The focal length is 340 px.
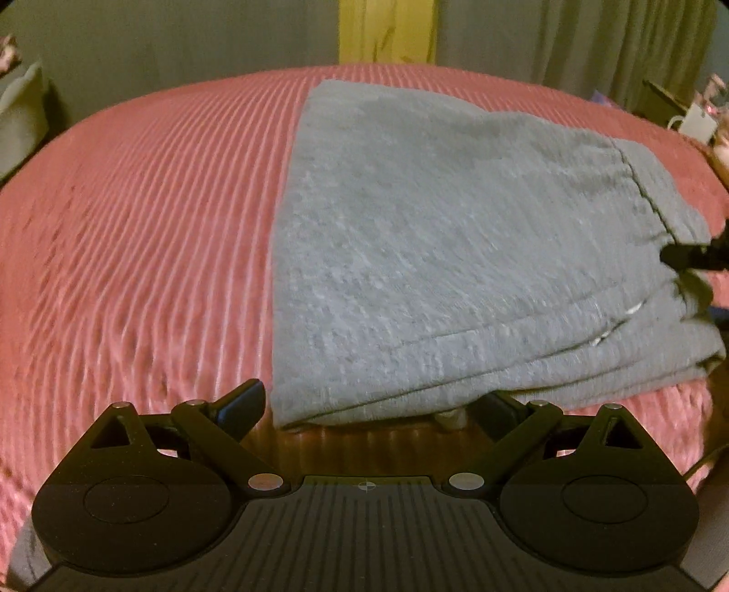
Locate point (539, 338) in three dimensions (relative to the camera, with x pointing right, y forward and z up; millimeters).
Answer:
(86, 153, -14)

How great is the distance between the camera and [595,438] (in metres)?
0.07

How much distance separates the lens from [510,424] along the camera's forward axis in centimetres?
10.4

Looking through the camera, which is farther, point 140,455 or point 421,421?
point 421,421

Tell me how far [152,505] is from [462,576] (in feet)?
0.19

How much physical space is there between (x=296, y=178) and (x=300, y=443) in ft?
0.52

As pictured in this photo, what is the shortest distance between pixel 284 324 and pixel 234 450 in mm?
90

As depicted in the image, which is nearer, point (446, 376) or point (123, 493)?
point (123, 493)

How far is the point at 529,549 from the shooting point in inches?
1.63

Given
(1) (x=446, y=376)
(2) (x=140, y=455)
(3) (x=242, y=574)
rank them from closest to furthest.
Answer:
(3) (x=242, y=574) < (2) (x=140, y=455) < (1) (x=446, y=376)

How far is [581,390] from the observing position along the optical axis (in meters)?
0.17

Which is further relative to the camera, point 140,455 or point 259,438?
point 259,438

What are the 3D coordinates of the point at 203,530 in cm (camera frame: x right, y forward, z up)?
(-2.8, 4.6, -3.9)

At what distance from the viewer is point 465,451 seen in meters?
0.17

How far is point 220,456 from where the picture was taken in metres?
0.07

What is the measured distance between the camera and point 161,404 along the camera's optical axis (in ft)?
0.60

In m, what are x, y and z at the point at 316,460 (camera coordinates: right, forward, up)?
(-0.025, 0.169, -0.081)

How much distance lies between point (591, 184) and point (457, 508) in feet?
0.91

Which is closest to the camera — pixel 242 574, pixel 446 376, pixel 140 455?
pixel 242 574

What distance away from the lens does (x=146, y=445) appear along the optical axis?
6.6 cm

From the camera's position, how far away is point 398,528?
51 mm
